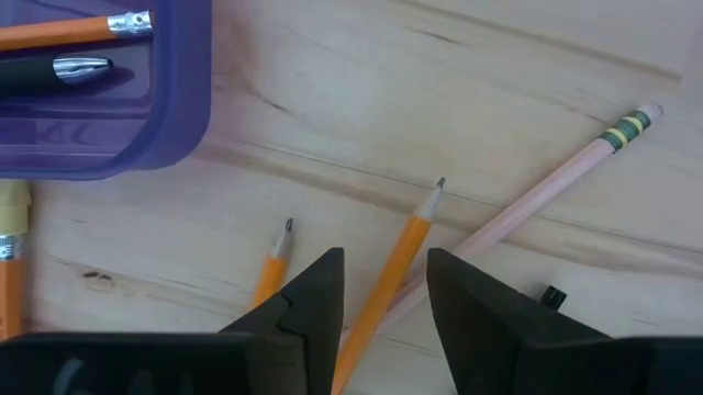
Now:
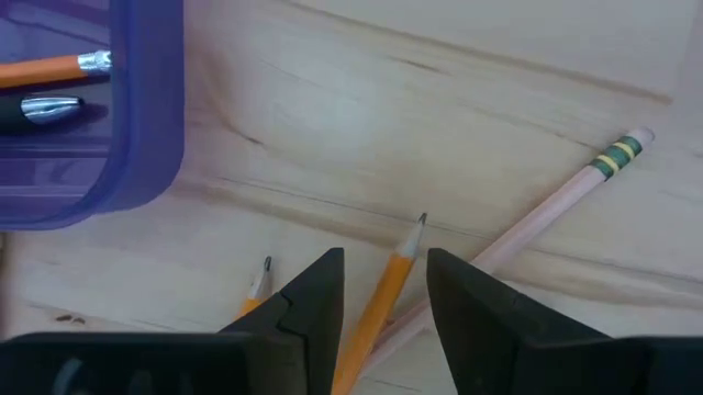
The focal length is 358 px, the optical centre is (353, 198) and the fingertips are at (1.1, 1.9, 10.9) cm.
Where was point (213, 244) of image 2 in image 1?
[235, 205]
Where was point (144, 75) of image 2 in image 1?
[180, 36]
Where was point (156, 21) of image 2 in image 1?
out of view
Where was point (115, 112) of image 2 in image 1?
[156, 75]
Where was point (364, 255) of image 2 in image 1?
[382, 219]
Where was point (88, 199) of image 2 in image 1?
[119, 158]
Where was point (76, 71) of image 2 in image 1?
[106, 33]
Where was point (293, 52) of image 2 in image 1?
[318, 20]
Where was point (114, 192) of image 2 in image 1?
[146, 153]
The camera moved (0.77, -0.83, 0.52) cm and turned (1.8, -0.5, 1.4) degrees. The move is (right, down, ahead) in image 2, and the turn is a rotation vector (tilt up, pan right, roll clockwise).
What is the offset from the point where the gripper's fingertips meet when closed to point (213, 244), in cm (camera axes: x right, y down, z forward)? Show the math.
Same point in image 1: (235, 205)
Lens distortion: small
Without the rotation = (235, 205) rotated by (-1.8, 0.5, -1.4) degrees = (239, 219)
Shift in x = 239 - 213 = 26 px
Pixels from centre = 239 - 353 = -114 px
Depth = (focal length * move right - pixels from centre * move ahead) / shift = (358 * 0.77 - (-114) * 0.52) / 26 = (275.66 - (-59.28)) / 26 = 334.94 / 26 = 12.9 cm
Right of the camera = (x - centre x) * depth / focal length = (213 - 353) * 12.9 / 358 = -5.0 cm
Down from the camera = (y - centre y) * depth / focal length = (244 - 198) * 12.9 / 358 = 1.7 cm
Offset = (right, down, depth) - fingertips = (-5.0, 1.7, 12.9) - (1.1, 1.9, 10.9) = (-6.1, -0.2, 2.0) cm
Would closing now pinch that exact spot? no
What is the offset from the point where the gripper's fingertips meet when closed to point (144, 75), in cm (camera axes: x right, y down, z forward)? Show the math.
Same point in image 1: (180, 36)
Lens distortion: small
Without the rotation = (180, 36) rotated by (-1.8, 0.5, -1.4) degrees = (182, 54)
Shift in x = 182 - 144 = 38 px
Pixels from centre = 182 - 353 = -171 px
Depth = (focal length * move right - pixels from centre * move ahead) / shift = (358 * 0.77 - (-171) * 0.52) / 38 = (275.66 - (-88.92)) / 38 = 364.58 / 38 = 9.6 cm
Right of the camera = (x - centre x) * depth / focal length = (144 - 353) * 9.6 / 358 = -5.6 cm
Down from the camera = (y - centre y) * depth / focal length = (75 - 198) * 9.6 / 358 = -3.3 cm
Offset = (right, down, depth) - fingertips = (-5.6, -3.3, 9.6) - (1.1, 1.9, 10.9) = (-6.7, -5.2, -1.3) cm
Would closing now pinch that exact spot? no
